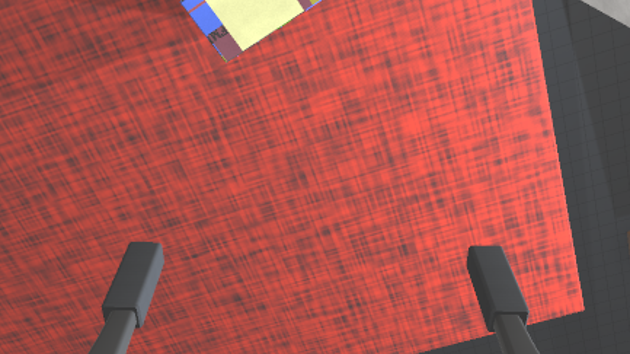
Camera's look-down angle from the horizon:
59°
